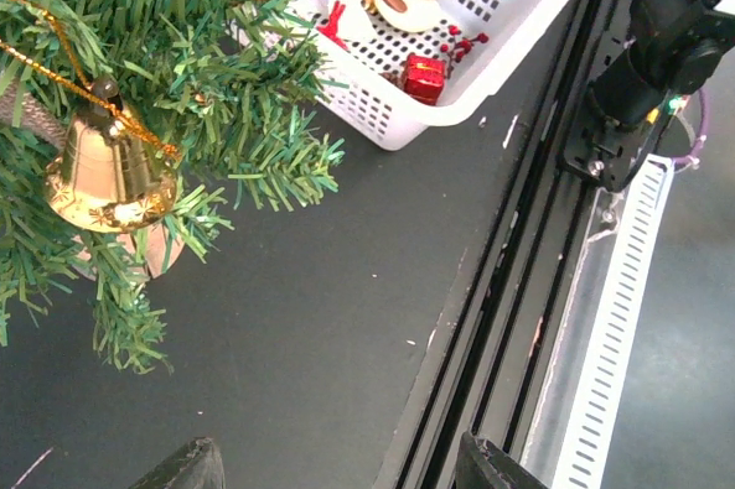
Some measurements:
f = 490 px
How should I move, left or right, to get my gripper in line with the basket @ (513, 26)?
right
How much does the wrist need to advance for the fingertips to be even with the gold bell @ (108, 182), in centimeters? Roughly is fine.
6 cm
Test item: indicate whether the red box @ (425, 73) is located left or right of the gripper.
right
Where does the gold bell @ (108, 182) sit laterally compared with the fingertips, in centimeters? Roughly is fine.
left by 6 cm
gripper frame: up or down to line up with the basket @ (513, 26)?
up
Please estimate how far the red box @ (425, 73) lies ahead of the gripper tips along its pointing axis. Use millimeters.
399 mm
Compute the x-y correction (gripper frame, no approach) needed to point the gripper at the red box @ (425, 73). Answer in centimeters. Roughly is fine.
right by 7 cm; up by 6 cm
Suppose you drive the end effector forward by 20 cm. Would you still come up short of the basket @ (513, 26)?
yes
